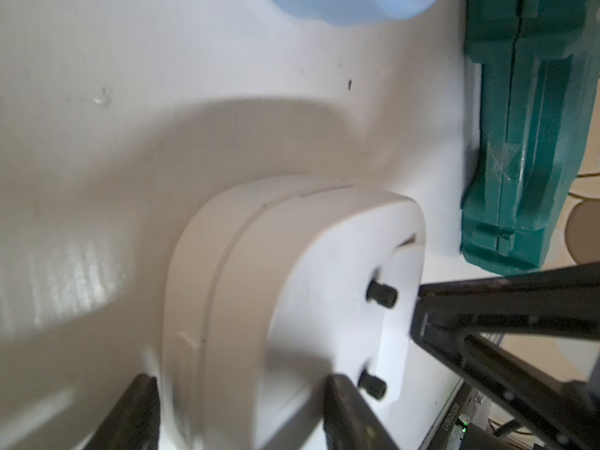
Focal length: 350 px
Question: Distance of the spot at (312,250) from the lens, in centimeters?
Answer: From the viewpoint of this photo, the spot at (312,250) is 8.1 centimetres away.

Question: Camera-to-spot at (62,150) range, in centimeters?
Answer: Along the camera's viewing axis, the spot at (62,150) is 6.4 centimetres out.

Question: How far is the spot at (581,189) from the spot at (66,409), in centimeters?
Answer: As the crow flies, the spot at (581,189) to the spot at (66,409) is 68.3 centimetres.

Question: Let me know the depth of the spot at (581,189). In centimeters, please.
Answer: The spot at (581,189) sits 58.2 centimetres from the camera.

